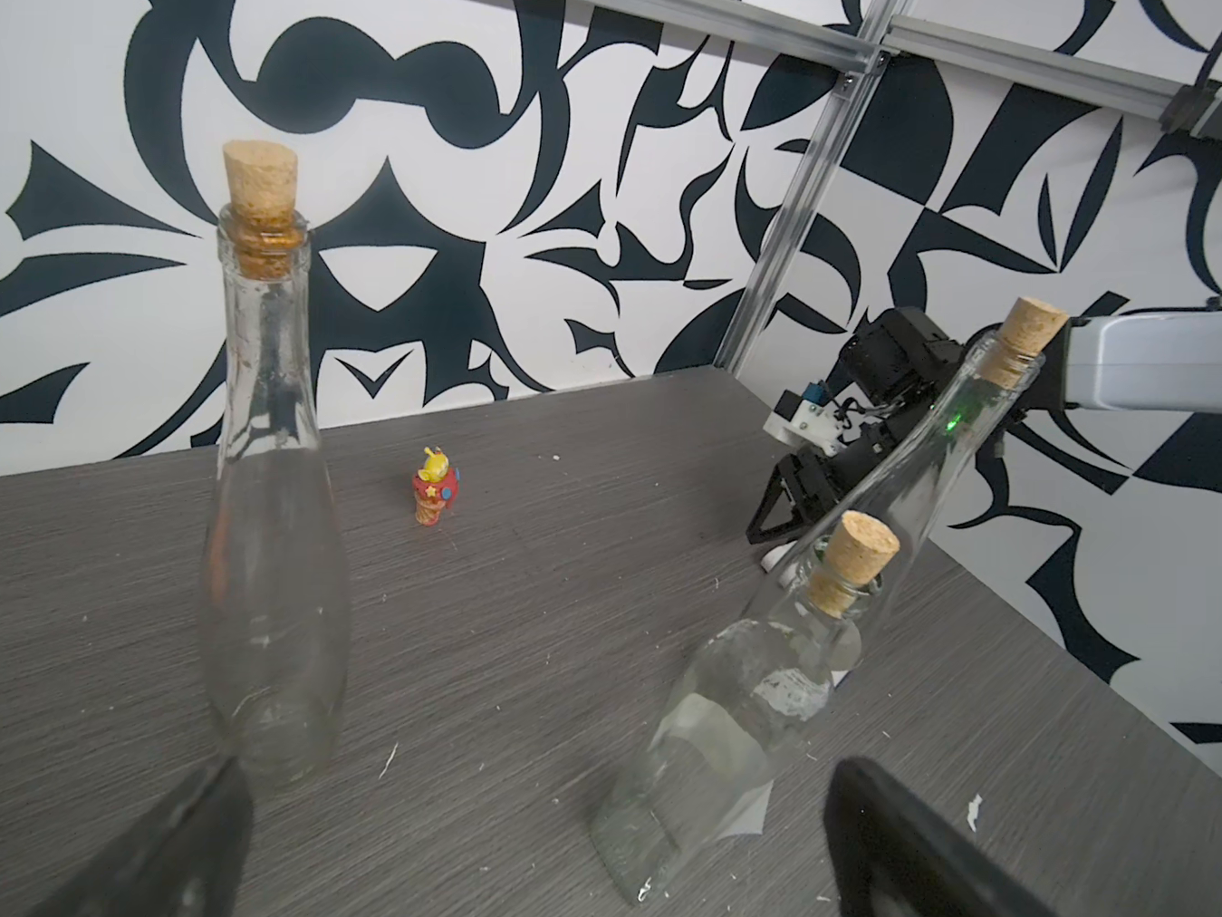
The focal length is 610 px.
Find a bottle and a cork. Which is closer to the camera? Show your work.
Bottle: pixel (271, 613), depth ≈ 27.9 cm
Cork: pixel (863, 542), depth ≈ 22.9 cm
Compare the depths: 22.9 < 27.9
Closer to the camera: cork
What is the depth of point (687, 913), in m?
0.37
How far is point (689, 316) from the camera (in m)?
0.89
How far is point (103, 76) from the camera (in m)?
0.41
